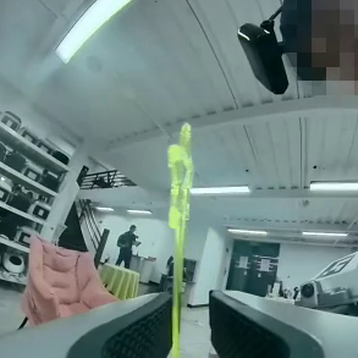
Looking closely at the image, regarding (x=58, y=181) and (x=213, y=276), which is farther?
(x=213, y=276)

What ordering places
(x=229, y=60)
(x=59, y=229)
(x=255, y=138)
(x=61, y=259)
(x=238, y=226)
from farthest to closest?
(x=238, y=226)
(x=59, y=229)
(x=255, y=138)
(x=229, y=60)
(x=61, y=259)

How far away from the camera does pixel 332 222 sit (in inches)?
156.51

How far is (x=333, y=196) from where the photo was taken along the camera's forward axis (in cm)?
282.5

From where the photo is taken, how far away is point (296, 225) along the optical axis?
4.484 metres

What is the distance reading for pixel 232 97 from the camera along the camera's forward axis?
207.4 centimetres

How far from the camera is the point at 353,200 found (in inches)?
114.33

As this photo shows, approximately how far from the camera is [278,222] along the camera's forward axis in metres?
4.746

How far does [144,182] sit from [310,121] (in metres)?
3.681

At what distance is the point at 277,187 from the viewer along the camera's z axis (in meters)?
3.380

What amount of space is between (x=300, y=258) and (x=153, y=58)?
6.008 m

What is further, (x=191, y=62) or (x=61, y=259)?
(x=191, y=62)

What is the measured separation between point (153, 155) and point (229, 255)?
3.827 metres

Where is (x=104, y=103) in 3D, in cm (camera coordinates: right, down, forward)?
(-111.4, -115.4, 264.9)

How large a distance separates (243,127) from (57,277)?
104.68 inches

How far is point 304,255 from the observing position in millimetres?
4526

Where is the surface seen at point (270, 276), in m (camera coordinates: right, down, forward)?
(2.658, 2.788, 4.497)
